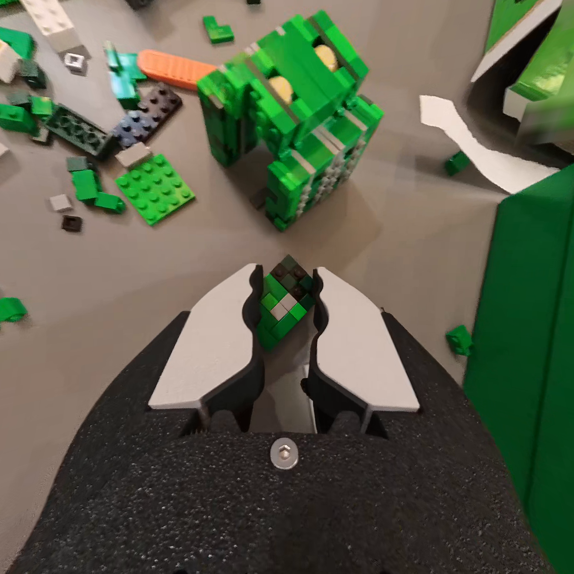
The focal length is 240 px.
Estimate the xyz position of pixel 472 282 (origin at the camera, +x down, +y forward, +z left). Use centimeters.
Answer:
(-0.3, 18.4, -14.1)

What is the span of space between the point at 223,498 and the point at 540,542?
0.16m

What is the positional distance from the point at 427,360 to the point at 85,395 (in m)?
0.17

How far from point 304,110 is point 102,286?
13.9 cm

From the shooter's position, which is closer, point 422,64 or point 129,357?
point 129,357

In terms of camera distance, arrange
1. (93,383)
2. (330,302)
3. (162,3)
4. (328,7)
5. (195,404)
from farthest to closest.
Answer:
(328,7), (162,3), (93,383), (330,302), (195,404)

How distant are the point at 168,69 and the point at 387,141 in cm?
15.2

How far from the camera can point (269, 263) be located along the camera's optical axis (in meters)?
0.16

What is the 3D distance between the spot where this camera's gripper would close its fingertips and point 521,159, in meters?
0.22

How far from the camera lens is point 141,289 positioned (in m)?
0.14

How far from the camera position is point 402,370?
0.07m

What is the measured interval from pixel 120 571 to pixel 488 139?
0.29 m

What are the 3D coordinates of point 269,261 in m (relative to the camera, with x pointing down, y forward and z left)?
(-0.017, 0.156, 0.012)

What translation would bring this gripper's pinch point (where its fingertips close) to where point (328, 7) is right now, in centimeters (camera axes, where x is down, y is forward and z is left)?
(-19.5, 3.4, -3.0)

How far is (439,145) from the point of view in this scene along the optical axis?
0.19 metres

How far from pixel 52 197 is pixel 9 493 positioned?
0.15 meters

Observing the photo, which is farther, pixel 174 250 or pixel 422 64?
pixel 422 64

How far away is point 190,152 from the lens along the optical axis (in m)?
0.15

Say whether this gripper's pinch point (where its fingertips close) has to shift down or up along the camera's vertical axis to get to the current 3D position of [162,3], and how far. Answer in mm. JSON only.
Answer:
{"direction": "up", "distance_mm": 172}

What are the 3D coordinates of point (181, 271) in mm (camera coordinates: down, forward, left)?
(-10, 146, 64)

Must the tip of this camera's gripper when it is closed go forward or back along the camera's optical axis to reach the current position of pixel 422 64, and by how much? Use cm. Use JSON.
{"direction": "forward", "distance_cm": 4.6}

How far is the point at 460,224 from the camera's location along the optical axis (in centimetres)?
18.5

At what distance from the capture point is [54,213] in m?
0.14

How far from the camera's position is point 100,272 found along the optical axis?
13.8 centimetres

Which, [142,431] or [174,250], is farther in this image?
[174,250]

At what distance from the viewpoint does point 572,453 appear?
0.11 m

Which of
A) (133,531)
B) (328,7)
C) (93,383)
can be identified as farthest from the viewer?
(328,7)
